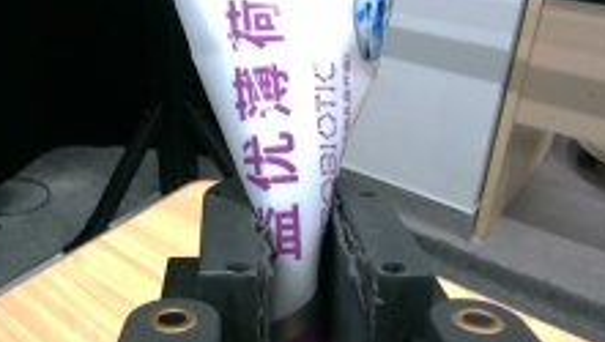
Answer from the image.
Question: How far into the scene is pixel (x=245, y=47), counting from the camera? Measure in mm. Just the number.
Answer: 85

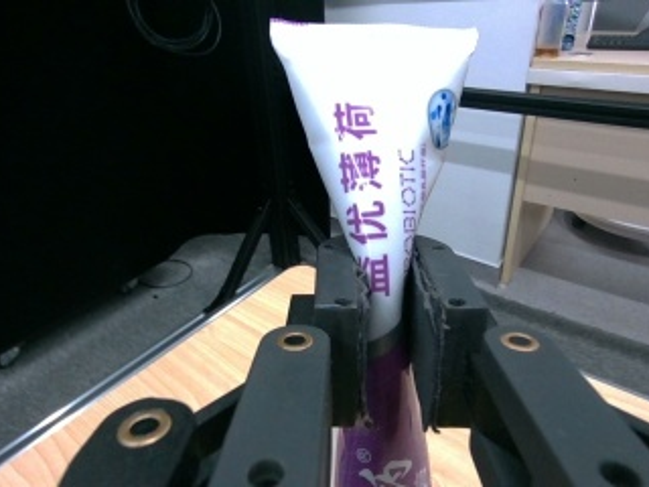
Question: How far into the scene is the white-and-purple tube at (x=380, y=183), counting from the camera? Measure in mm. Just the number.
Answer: 86

